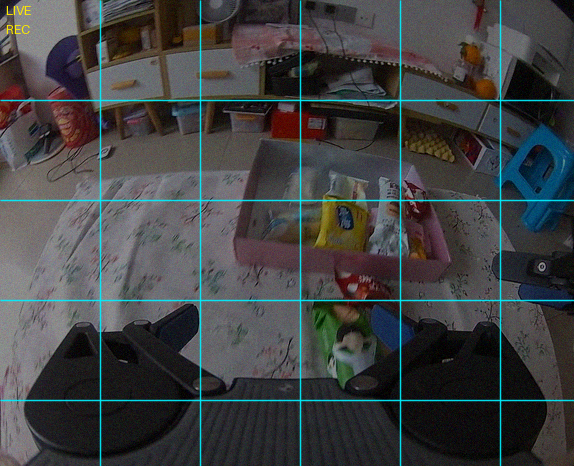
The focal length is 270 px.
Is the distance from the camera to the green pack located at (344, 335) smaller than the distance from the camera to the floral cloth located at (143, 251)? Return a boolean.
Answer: True
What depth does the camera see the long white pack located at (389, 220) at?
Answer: 11.1 in.
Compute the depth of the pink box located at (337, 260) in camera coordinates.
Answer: 10.8 in.
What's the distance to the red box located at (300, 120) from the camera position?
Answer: 39.4 in.
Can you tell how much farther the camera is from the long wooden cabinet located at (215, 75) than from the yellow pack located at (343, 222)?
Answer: 20.6 in.
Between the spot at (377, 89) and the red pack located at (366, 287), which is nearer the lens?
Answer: The red pack located at (366, 287).
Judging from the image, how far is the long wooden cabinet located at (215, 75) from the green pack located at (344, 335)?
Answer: 38.6 in.
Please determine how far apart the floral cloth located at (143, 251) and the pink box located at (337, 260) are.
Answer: 9.0 in.
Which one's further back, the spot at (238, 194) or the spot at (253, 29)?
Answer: The spot at (253, 29).
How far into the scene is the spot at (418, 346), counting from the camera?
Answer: 3.0 in.
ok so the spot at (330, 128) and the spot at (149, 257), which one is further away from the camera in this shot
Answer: The spot at (330, 128).
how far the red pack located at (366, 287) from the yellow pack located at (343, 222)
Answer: 3.2 in.
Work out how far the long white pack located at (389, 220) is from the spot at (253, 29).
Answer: 36.9 in.
